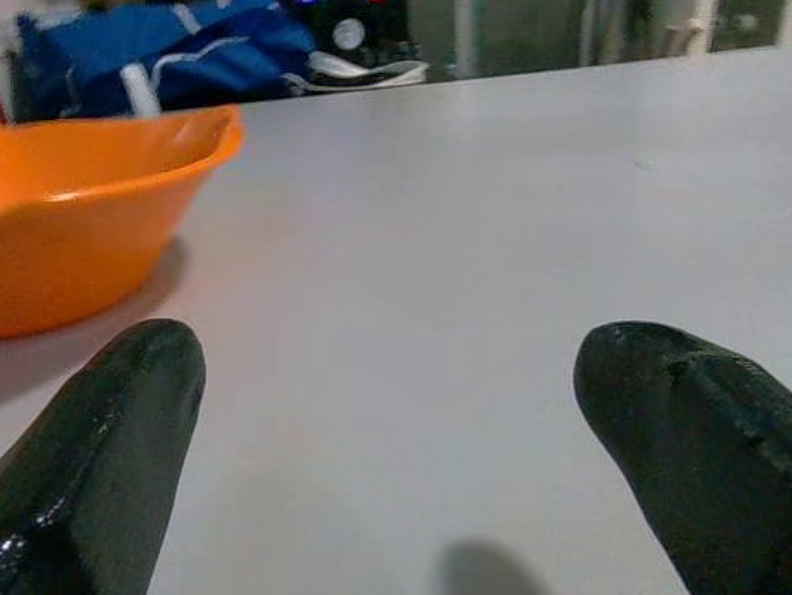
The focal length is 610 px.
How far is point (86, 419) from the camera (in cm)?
6.7
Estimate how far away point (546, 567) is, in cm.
11.7
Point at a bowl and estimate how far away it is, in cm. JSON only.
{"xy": [18, 230], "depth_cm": 17.5}
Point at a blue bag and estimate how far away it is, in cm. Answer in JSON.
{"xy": [233, 48], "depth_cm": 76.3}
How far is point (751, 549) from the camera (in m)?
0.066
